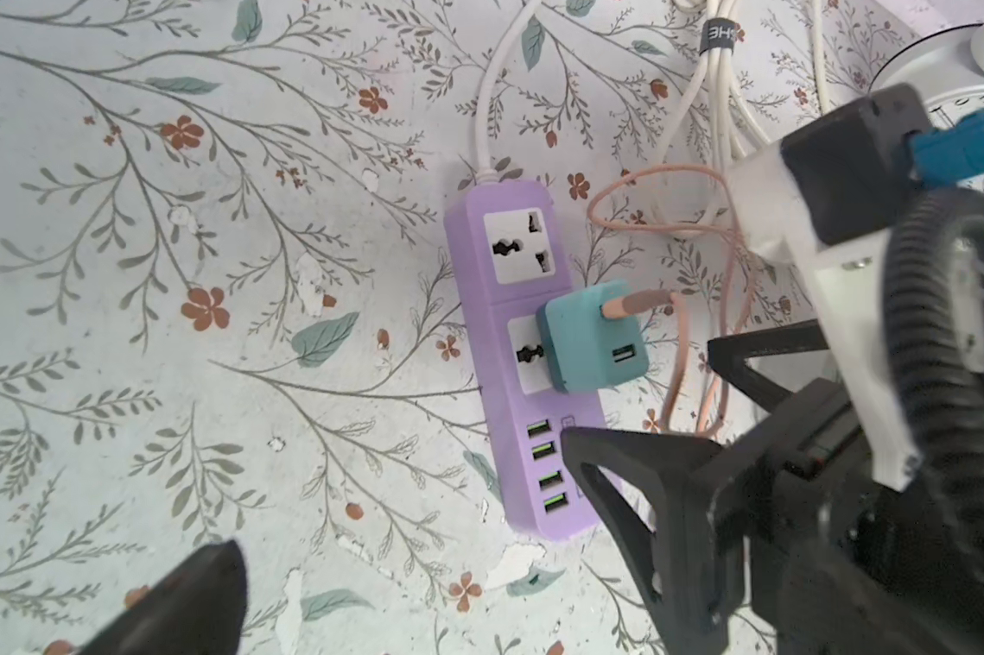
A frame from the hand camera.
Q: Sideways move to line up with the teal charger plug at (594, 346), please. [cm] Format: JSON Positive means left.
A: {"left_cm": -2.8}
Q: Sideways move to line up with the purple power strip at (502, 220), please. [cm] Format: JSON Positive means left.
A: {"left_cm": 1.3}
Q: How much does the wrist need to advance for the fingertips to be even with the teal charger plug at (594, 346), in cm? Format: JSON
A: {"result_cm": 14.1}
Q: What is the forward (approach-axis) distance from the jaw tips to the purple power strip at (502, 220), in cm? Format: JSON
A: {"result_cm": 20.1}
